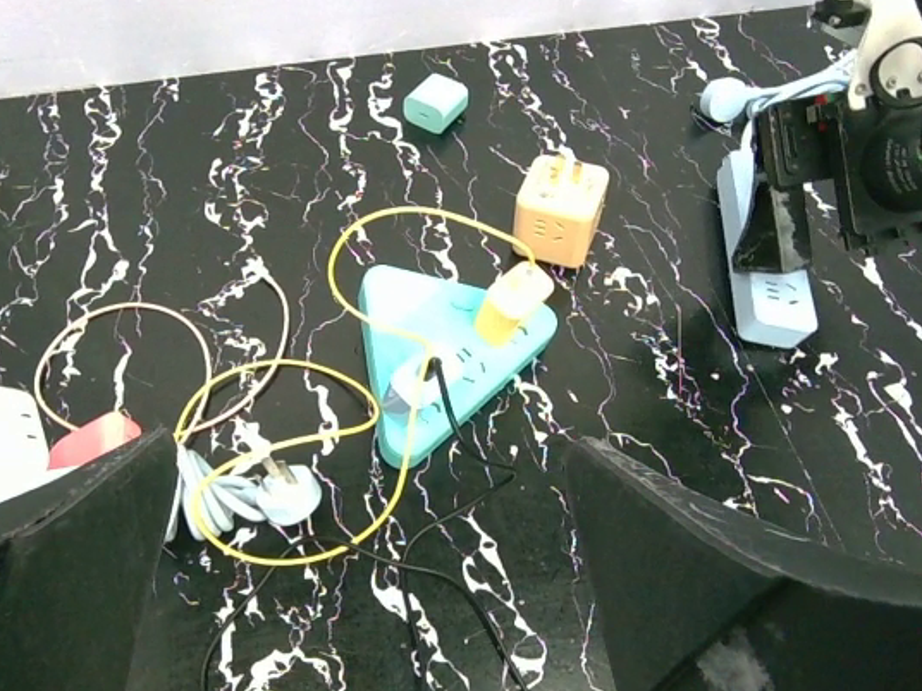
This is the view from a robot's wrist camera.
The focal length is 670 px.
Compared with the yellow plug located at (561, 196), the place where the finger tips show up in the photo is lower.
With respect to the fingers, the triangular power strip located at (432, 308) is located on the right.
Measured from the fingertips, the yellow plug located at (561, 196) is 38 cm away.
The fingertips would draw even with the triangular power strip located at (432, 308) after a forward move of 23 cm.
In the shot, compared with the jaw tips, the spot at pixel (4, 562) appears lower.
